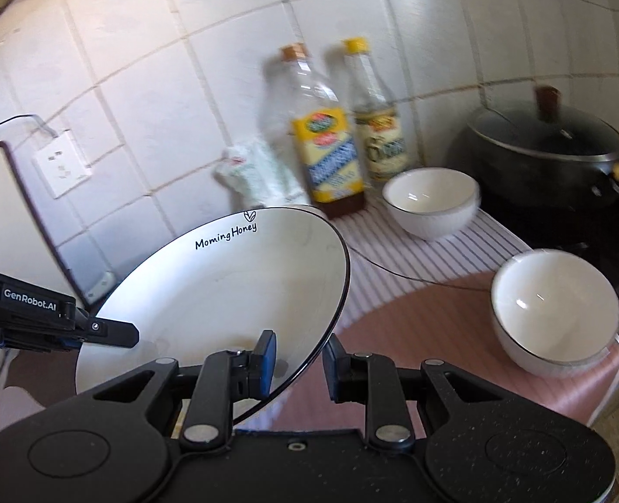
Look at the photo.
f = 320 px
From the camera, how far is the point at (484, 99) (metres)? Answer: 0.496
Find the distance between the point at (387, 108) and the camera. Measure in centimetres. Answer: 42.1
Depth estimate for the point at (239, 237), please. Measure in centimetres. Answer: 24.3
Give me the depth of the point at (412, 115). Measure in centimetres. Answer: 49.8
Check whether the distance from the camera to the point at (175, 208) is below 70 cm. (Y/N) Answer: Y.
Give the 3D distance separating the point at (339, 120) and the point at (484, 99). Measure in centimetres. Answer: 32.0
